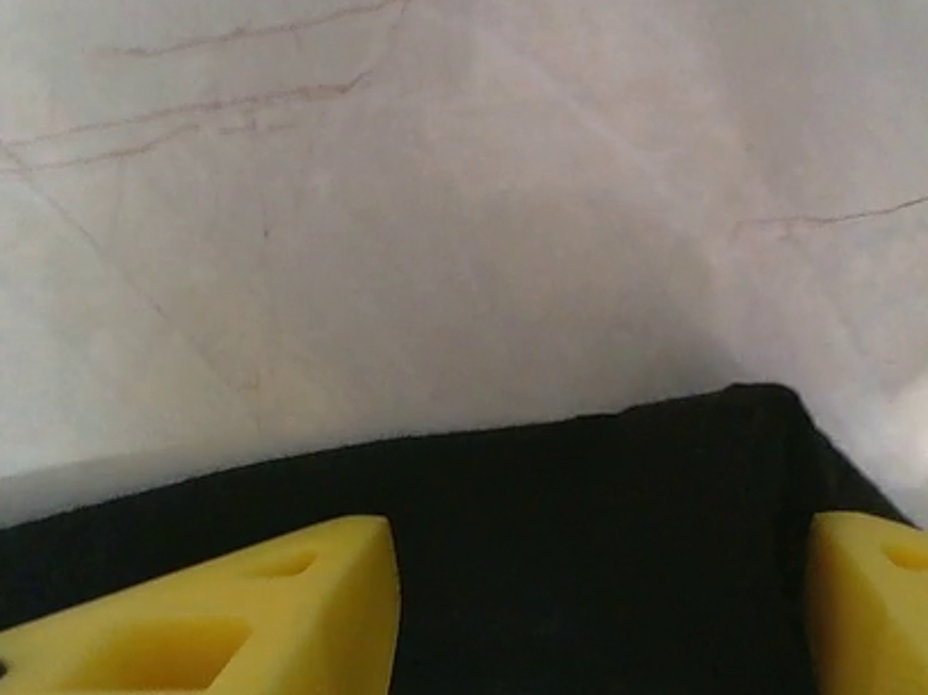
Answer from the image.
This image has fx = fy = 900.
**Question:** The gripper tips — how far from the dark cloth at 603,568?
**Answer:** About 0.006 meters.

